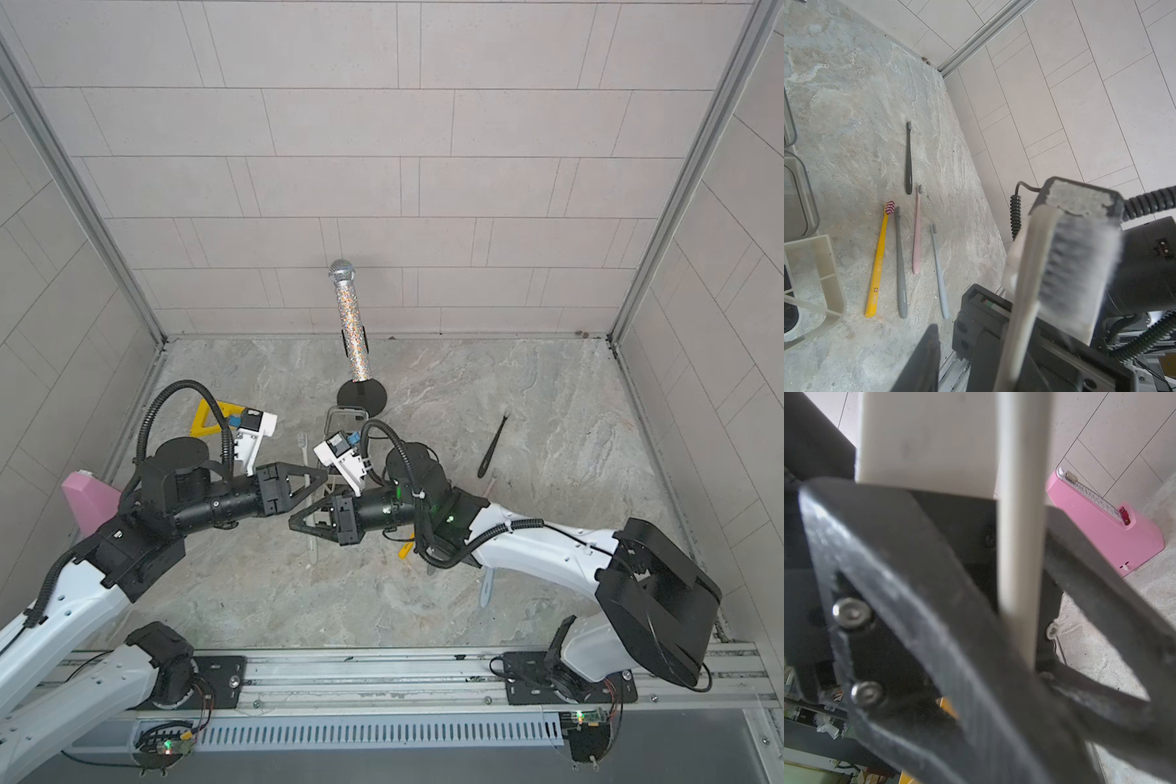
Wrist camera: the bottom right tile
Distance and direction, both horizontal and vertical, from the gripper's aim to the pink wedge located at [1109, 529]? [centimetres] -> Right 16.4 cm / up 3.1 cm.
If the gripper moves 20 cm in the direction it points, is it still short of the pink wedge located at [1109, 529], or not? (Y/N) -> Y.
